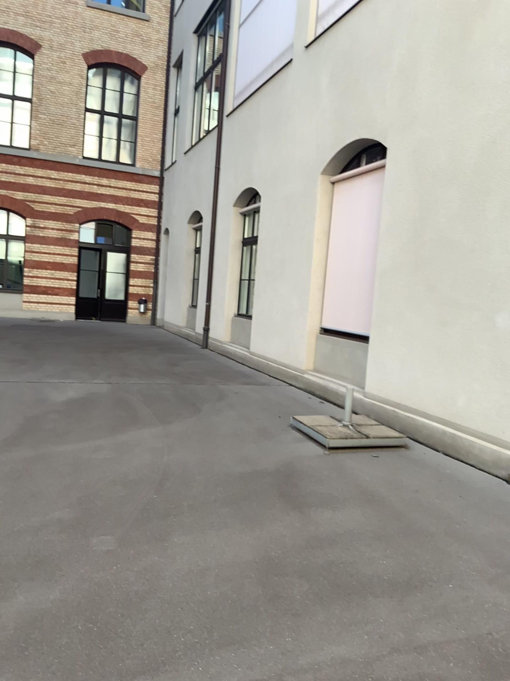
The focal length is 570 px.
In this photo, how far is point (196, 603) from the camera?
2557mm

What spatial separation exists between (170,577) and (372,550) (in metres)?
1.16

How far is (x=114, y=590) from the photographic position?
2.63 metres

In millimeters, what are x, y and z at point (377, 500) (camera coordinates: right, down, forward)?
(854, 1138, 4023)

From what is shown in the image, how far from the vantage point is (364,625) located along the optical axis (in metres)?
2.48

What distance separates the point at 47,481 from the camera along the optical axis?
13.0 ft

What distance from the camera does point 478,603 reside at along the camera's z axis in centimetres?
272

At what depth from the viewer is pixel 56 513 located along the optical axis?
3.47m

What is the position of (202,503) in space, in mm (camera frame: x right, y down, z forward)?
(-357, 1080, 3756)

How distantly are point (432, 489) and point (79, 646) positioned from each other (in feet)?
9.56

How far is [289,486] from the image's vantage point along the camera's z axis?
4.16 meters

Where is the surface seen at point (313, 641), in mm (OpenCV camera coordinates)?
(236, 1243, 2346)

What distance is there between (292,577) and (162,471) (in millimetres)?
1738

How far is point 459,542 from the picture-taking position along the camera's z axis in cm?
339

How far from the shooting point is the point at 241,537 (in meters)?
3.28
